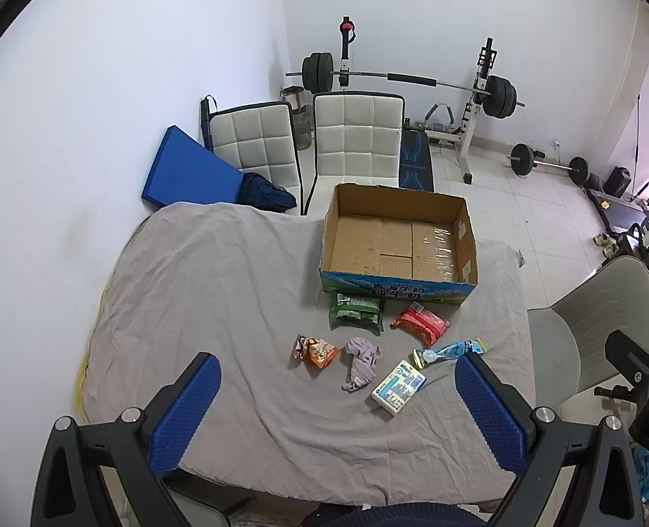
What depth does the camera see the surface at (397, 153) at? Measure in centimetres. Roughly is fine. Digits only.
123
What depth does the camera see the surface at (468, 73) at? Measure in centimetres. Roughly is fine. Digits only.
163
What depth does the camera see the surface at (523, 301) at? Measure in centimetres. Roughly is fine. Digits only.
61
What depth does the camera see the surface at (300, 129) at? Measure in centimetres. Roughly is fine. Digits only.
215
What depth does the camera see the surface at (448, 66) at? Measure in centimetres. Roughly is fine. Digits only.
164
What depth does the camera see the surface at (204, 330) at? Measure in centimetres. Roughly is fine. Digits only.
61
